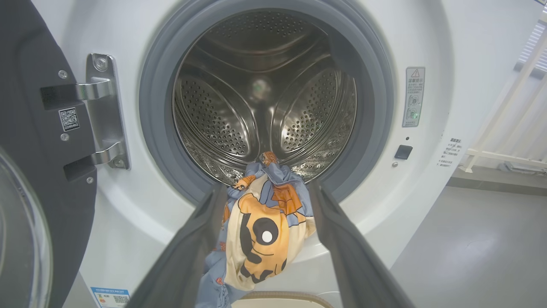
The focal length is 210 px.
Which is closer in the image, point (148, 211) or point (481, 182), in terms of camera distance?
point (148, 211)

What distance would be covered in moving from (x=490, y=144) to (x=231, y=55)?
1.678 meters

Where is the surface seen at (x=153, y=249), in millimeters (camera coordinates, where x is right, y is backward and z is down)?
(-180, -320, 154)

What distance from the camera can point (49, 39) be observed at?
170mm

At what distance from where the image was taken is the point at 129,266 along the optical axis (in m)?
0.331

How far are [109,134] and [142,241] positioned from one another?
0.556ft

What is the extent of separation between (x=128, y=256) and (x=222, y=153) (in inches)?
14.47

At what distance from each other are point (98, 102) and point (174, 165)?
109mm

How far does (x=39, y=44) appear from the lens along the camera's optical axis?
16.2 cm

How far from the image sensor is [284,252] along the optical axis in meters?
0.301

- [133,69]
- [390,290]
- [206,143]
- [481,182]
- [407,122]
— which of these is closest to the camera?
[390,290]

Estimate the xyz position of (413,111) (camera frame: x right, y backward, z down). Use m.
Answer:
(0.196, -0.283, -0.052)

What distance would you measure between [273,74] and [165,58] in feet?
1.185

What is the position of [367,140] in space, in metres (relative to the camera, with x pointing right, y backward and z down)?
(0.139, -0.302, -0.012)

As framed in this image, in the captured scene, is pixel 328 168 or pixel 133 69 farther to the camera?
pixel 328 168

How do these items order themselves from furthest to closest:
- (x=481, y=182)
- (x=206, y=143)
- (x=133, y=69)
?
(x=481, y=182)
(x=206, y=143)
(x=133, y=69)

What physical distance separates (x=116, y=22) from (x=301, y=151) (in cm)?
53.5

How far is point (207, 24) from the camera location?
0.687 feet

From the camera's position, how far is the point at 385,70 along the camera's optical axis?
0.253 metres

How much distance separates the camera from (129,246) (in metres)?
0.311

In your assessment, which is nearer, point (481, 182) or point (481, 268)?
point (481, 268)

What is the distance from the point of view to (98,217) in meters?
0.282

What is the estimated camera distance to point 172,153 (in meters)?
0.273
